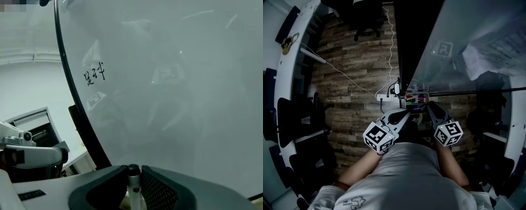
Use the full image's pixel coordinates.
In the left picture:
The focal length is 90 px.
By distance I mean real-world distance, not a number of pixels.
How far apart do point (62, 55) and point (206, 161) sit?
0.34 metres

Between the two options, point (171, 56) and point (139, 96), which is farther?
point (139, 96)

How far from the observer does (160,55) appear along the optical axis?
0.350 feet

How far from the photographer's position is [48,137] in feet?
5.16

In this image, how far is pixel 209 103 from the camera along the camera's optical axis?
9.1 centimetres

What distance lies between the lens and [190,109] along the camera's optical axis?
10.2cm

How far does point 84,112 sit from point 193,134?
0.643ft

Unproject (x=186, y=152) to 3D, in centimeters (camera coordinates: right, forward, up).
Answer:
(7.8, 11.0, -6.4)

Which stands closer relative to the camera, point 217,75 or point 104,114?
point 217,75

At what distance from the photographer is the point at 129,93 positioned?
134mm

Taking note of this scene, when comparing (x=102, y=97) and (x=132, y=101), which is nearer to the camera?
(x=132, y=101)

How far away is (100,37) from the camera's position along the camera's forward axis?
0.451 feet

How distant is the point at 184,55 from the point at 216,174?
0.18 meters

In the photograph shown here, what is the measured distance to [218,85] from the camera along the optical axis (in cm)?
8.3

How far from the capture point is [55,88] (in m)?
1.89

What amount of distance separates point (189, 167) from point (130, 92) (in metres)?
0.14

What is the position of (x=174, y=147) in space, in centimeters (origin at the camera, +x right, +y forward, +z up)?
(6.1, 11.7, -5.9)
